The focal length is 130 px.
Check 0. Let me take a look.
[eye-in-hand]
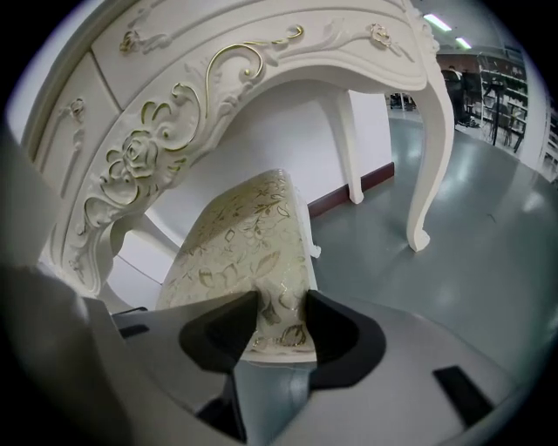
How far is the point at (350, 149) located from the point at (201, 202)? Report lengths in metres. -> Best guess: 0.696 meters.
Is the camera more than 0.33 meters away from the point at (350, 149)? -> Yes.
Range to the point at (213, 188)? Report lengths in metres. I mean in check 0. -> Looks like 0.520 meters.
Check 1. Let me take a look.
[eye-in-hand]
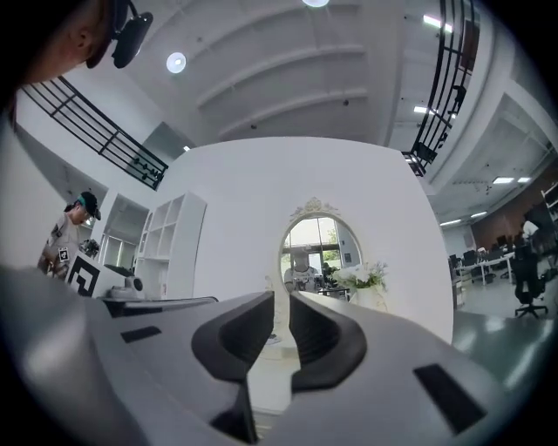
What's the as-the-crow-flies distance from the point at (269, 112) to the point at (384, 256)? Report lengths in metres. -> That's roughly 4.088 meters.
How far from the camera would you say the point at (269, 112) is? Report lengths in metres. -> Roughly 2.887 meters from the viewpoint.
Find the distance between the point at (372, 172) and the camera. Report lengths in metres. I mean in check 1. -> About 0.773 meters from the camera.
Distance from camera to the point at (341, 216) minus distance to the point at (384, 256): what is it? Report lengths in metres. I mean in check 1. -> It's 0.145 meters deeper.
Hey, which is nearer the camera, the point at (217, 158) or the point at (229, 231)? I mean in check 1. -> The point at (229, 231) is closer to the camera.
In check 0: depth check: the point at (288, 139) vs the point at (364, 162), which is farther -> That would be the point at (364, 162).
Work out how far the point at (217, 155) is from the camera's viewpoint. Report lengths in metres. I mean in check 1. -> Around 1.405 meters.
